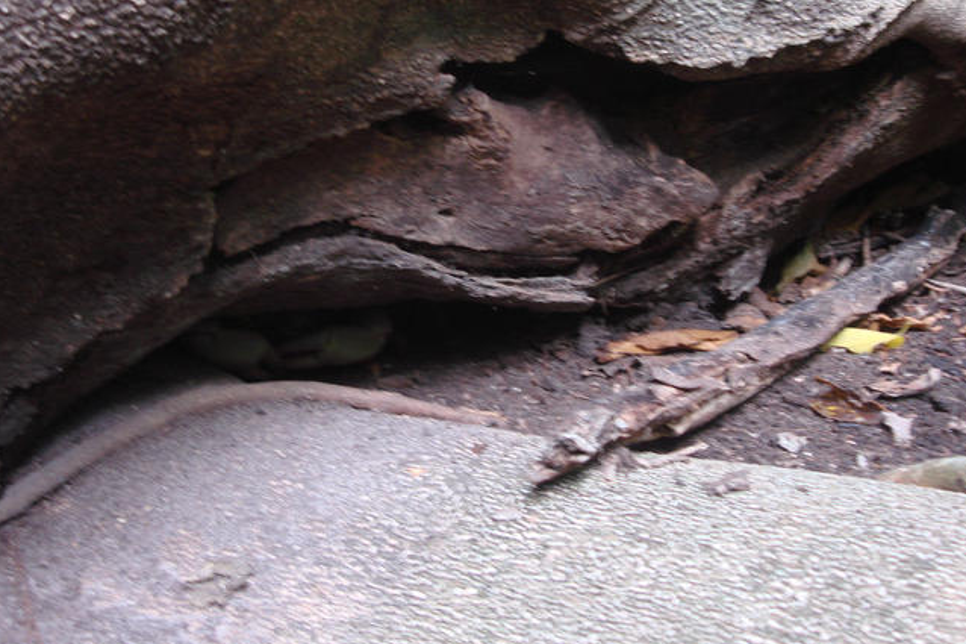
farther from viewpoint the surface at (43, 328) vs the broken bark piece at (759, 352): The broken bark piece at (759, 352).
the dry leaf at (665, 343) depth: 86.8 cm.
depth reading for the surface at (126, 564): 64.2 cm.
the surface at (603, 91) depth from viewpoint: 80.9 cm.
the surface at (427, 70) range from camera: 70.4 cm.
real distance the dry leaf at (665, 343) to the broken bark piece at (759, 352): 7.5 cm.
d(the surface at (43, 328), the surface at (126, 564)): 13.2 cm.
